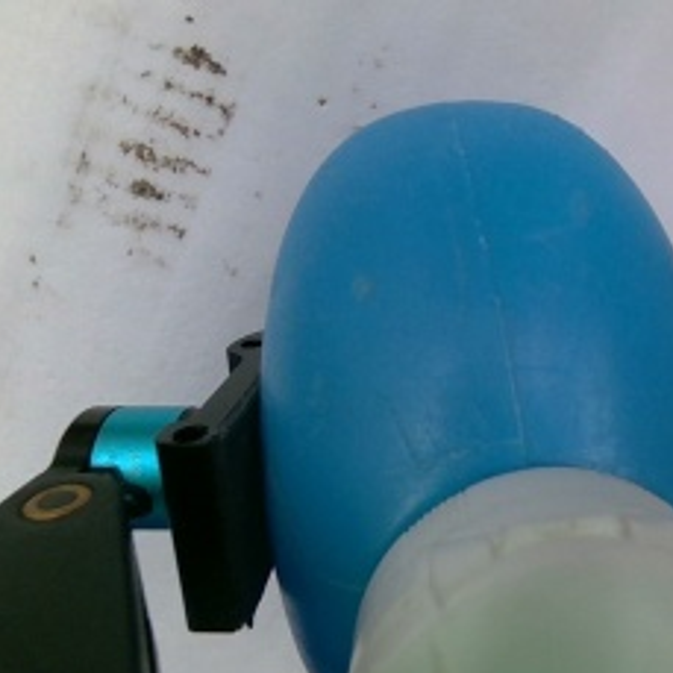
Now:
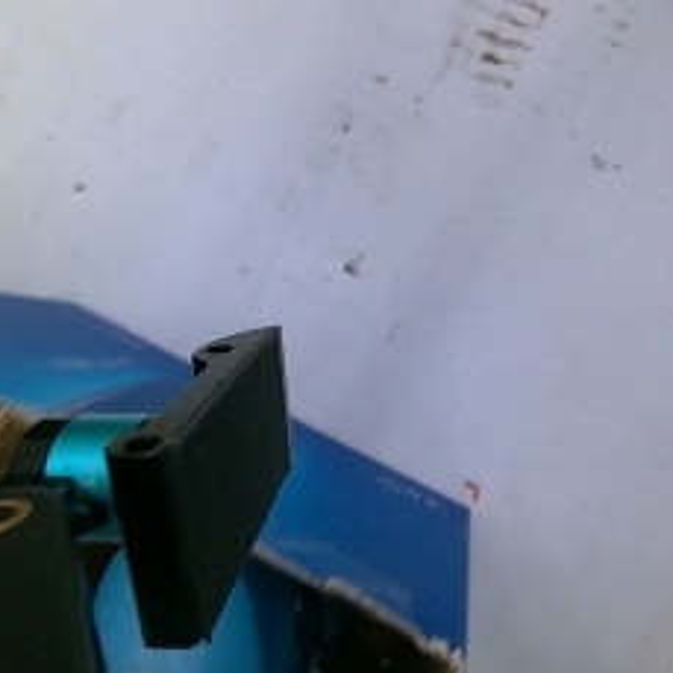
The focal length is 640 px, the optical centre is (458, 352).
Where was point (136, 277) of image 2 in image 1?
out of view
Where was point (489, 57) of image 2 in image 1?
[143, 188]
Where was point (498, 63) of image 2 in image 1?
[158, 197]
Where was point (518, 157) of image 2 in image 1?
[207, 346]
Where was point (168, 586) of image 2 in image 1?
on the gripper
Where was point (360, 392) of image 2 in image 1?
out of view
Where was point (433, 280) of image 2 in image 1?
hidden
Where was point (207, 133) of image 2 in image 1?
out of view
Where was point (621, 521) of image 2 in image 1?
out of view
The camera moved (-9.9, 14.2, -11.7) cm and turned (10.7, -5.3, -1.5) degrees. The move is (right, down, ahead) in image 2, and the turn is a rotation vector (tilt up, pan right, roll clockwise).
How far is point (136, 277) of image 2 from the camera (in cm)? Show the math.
In image 1: out of view, so can't triangulate
Estimated depth ≈ 34.7 cm
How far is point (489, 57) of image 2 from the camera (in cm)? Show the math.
In image 1: (143, 188)
Lens distortion: small
With the camera's turn undone = (143, 188) rotated by (-10.7, 5.3, 1.5) degrees = (224, 308)
Parallax in x = 224 − 489 = -265 px
Pixels from centre = 224 − 458 = -234 px
Depth = (focal length × move right − pixels from centre × move ahead) / parallax = (640 × (-9.9) − (-234) × (-11.7)) / (-265) = (-6336 − 2737.8) / (-265) = -9073.8 / (-265) = 34.2 cm
